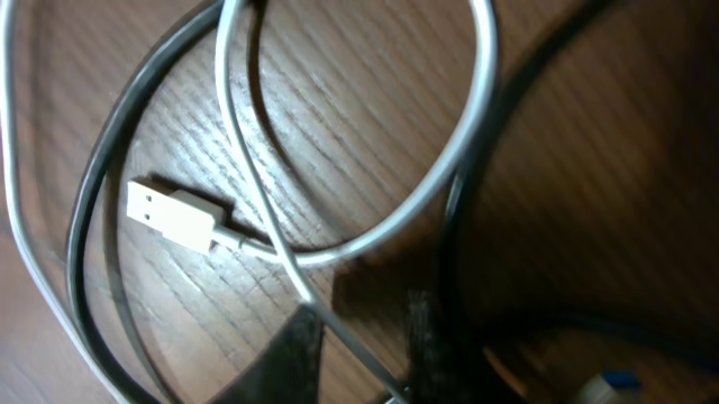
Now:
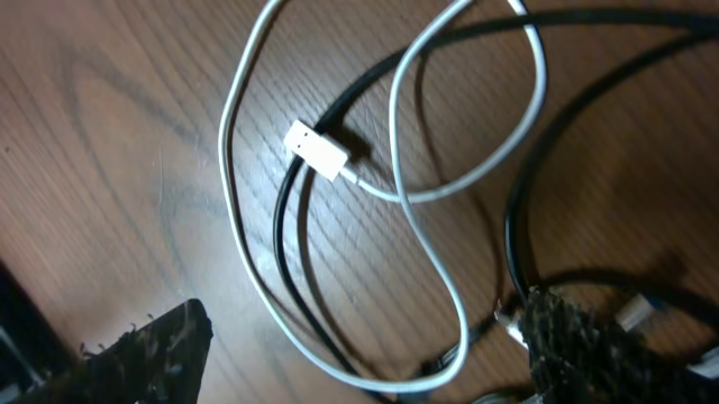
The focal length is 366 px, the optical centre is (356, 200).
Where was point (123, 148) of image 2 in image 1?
out of view
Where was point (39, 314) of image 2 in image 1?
out of view
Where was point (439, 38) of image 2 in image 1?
out of view
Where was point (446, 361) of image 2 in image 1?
out of view
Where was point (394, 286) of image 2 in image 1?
hidden
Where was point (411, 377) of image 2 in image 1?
out of view
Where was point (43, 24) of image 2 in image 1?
out of view
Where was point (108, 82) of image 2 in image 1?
out of view
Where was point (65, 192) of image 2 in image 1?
out of view
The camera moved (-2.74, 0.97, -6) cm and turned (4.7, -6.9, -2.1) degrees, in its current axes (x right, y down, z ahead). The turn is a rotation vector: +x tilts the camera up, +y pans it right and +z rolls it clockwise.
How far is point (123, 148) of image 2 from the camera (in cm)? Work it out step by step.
Same point in image 1: out of view, so can't triangulate
Depth ≈ 20.1 cm
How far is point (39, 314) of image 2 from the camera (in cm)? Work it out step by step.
Same point in image 1: out of view, so can't triangulate
Depth ≈ 26.1 cm
